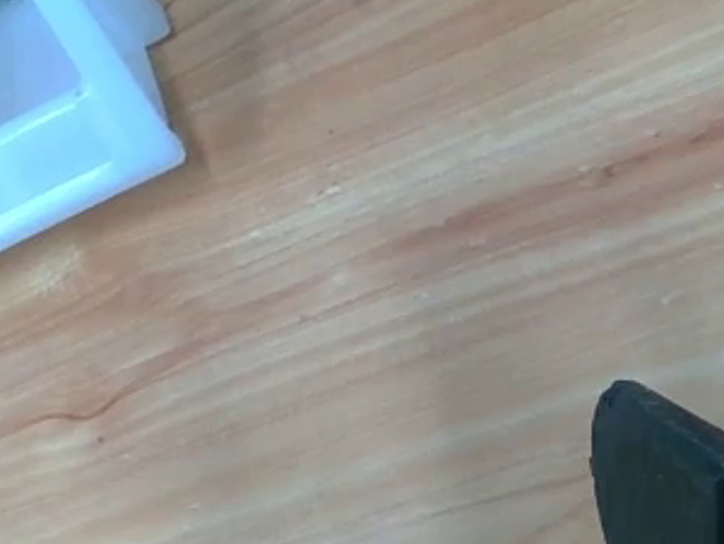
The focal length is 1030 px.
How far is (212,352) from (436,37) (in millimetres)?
101

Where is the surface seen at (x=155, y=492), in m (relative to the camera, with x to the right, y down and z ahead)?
(-0.054, 0.057, 0.265)

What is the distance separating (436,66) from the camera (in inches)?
10.65

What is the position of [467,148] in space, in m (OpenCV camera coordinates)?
(0.026, -0.031, 0.262)

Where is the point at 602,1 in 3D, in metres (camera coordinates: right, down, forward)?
(0.060, -0.068, 0.261)

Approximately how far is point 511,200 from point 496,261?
0.01m

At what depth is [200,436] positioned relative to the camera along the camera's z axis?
26.5 centimetres

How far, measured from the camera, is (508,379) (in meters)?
0.24

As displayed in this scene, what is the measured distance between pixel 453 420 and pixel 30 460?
0.387 feet

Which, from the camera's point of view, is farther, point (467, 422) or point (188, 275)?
point (188, 275)

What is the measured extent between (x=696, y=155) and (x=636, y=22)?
0.125 feet

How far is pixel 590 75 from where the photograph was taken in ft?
0.84

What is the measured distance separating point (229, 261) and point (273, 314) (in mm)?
20

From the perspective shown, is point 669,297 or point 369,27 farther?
point 369,27

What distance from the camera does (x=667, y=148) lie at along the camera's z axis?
0.25 metres

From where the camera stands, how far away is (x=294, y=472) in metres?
0.26

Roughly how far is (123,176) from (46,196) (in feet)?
0.07

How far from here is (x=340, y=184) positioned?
0.27 metres

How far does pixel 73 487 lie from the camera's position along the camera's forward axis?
0.27 m

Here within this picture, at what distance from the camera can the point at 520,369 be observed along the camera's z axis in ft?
0.80

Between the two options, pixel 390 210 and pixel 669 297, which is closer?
pixel 669 297
